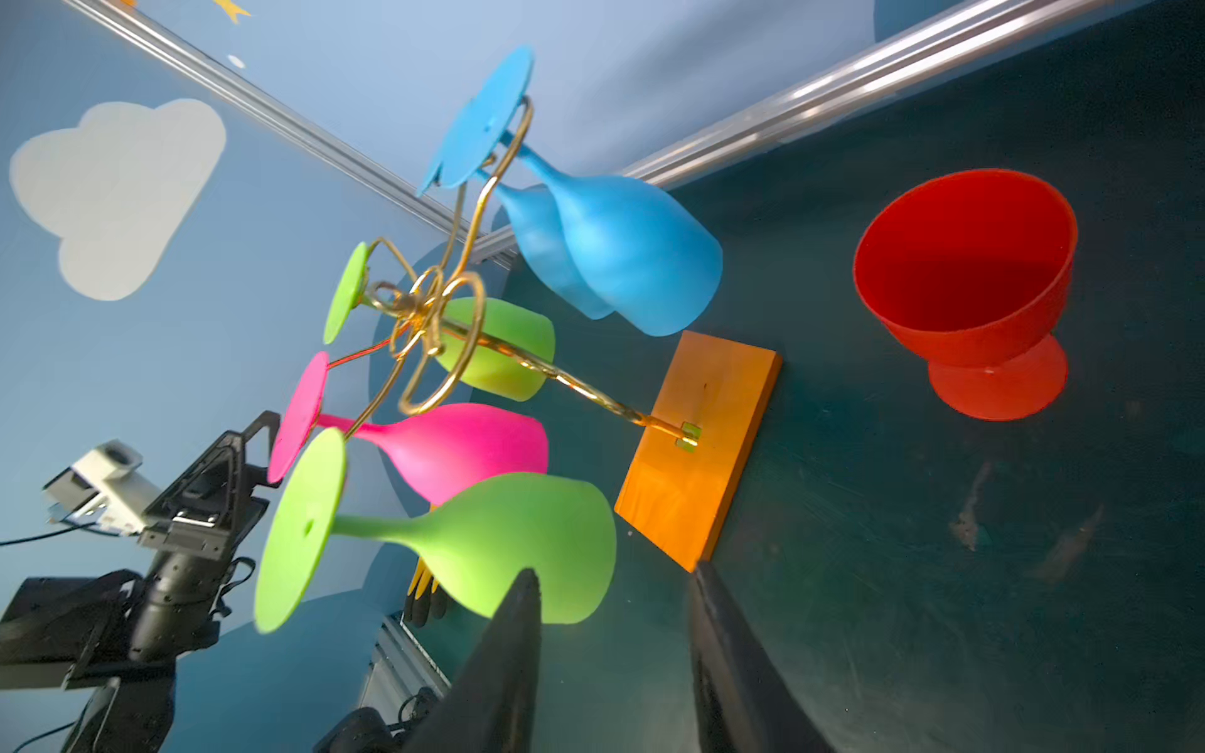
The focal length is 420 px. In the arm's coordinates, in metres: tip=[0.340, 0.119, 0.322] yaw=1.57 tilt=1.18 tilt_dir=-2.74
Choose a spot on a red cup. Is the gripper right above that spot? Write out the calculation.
Red cup: pixel (968, 249)
Where the gripper would land: (917, 623)
Gap right in the picture ≈ 0.104 m
Gap up in the picture ≈ 0.170 m
Picture right, in the arm's axes = (cos(yaw), sin(yaw)) = (cos(1.57), sin(1.57)) = (0.001, 1.000)
Picture up, in the arm's axes = (-sin(yaw), cos(yaw)) = (-1.000, 0.001)
Move = gap right × picture right + gap up × picture up = 0.104 × (0.001, 1.000) + 0.170 × (-1.000, 0.001) = (-0.170, 0.104) m
New position = tip + move = (0.340, 0.119) + (-0.170, 0.104) = (0.170, 0.223) m
Distance to move = √((-0.170)² + 0.104²) = 0.199 m
Lined up (within 0.02 m)? 0.199 ≥ 0.02, so no
